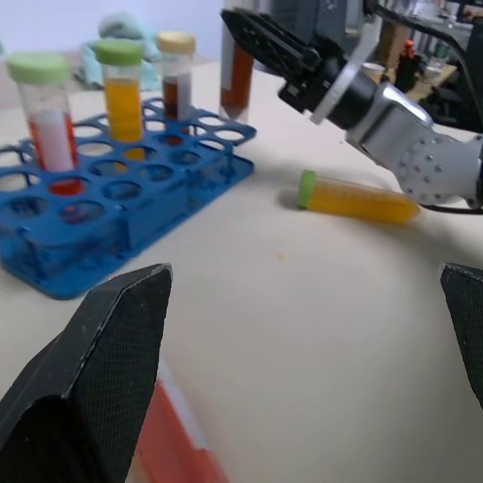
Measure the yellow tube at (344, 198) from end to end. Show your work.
Real size ≈ 10.9 cm
Edge pixels: (301, 188), (413, 216)
Apparent size = √((413 − 301)² + (216 − 188)²) = 115 px
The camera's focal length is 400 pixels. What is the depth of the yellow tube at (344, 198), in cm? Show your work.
Distance = focal length × real size ÷ apparent size = 400 × 10.9 ÷ 115 = 37.9 cm
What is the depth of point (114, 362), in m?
0.069
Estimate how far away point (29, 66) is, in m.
0.240
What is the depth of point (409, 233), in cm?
35.6
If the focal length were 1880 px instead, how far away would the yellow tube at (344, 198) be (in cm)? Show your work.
Distance = focal length × real size ÷ apparent size = 1880 × 10.9 ÷ 115 = 178.2 cm
